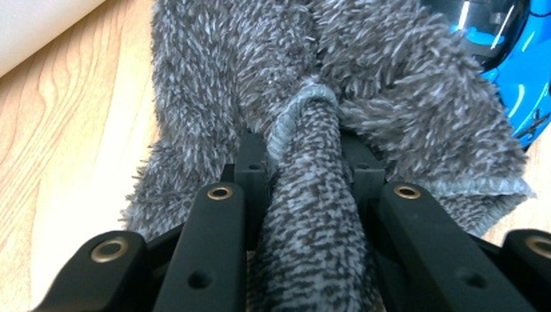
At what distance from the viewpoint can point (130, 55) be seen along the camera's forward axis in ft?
0.46

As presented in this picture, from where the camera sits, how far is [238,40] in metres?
0.11

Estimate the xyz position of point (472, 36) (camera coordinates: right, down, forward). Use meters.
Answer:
(0.065, -0.039, 0.094)

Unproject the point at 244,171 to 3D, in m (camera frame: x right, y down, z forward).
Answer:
(-0.008, 0.004, 0.079)

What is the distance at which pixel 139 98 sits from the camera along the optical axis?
132mm

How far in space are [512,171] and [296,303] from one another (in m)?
0.07

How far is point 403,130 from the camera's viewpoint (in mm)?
92

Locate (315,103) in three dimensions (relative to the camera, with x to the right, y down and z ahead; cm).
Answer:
(1.3, -1.7, 9.4)

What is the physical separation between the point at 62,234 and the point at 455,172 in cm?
14.7

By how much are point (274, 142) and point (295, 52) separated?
3.6 centimetres

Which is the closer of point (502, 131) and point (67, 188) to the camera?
point (502, 131)

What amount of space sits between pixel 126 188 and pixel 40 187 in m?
0.04

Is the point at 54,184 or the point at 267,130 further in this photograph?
the point at 54,184

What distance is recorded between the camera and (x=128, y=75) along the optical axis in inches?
5.34

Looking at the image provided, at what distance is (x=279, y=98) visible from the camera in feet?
0.32

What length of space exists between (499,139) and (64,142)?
0.17m

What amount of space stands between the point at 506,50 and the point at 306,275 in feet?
0.34

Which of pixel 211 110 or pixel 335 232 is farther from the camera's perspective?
pixel 211 110

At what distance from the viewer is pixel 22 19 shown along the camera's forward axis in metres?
0.12

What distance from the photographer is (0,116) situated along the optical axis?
0.14 m

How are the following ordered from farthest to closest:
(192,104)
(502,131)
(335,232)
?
(192,104) > (502,131) > (335,232)

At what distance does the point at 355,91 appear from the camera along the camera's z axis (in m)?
0.10

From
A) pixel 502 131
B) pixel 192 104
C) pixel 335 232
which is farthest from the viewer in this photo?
pixel 192 104
